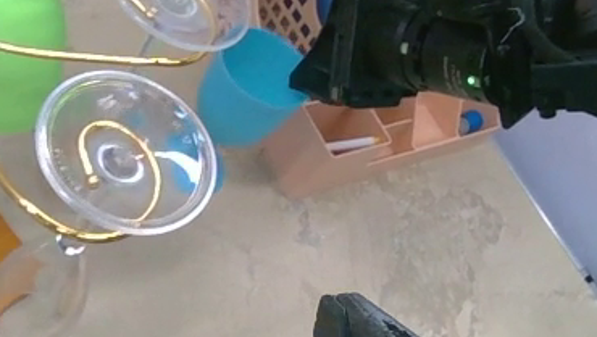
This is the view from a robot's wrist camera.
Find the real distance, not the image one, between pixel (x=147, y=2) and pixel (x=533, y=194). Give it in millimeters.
I'd say 794 millimeters.
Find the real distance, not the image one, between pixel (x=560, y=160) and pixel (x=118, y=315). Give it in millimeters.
I'd say 632 millimeters.
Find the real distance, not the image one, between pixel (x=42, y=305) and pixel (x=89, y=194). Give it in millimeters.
I'd say 355 millimeters.
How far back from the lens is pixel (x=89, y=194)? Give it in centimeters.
It's roughly 23.5 centimeters from the lens.
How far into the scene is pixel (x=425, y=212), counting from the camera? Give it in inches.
Roughly 32.5 inches.
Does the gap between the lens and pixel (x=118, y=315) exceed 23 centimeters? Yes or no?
yes
